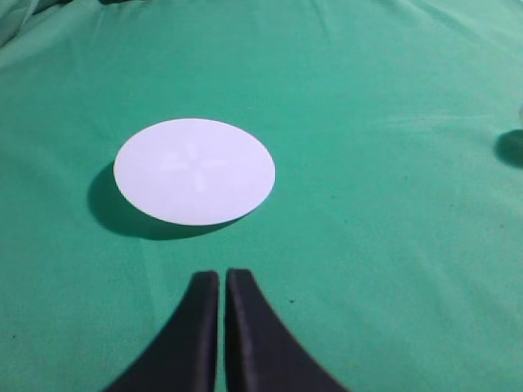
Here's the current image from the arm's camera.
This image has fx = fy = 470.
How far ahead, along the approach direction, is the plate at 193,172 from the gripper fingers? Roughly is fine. Along where the gripper points, the separation between its tips and the plate at 193,172 is 22 centimeters.
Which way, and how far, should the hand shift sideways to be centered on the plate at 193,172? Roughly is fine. The lateral move that lines the hand up with the plate at 193,172 is 2 centimeters left.
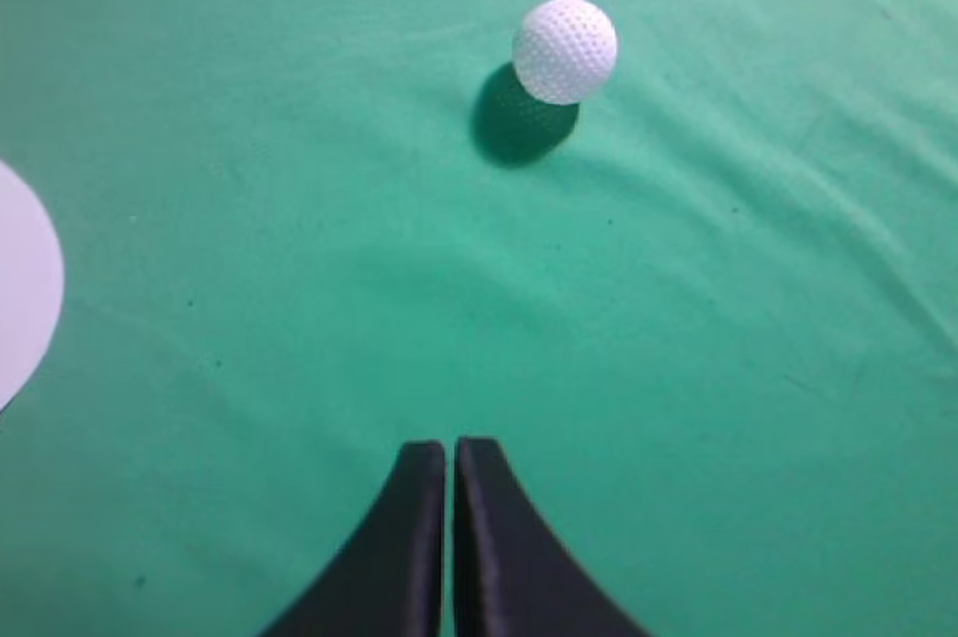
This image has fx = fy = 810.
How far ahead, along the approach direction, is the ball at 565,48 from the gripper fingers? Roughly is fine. Along where the gripper points, the separation between its tips and the ball at 565,48 is 21 centimeters.
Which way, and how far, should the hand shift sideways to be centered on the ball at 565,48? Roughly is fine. The lateral move that lines the hand up with the ball at 565,48 is 4 centimeters right.
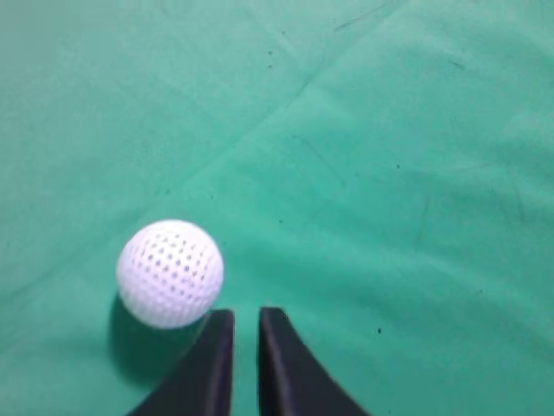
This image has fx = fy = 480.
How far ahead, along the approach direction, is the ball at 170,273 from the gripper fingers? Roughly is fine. Along where the gripper points, the separation between its tips and the ball at 170,273 is 4 centimeters.
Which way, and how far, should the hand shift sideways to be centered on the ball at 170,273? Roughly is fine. The lateral move that lines the hand up with the ball at 170,273 is 3 centimeters left.
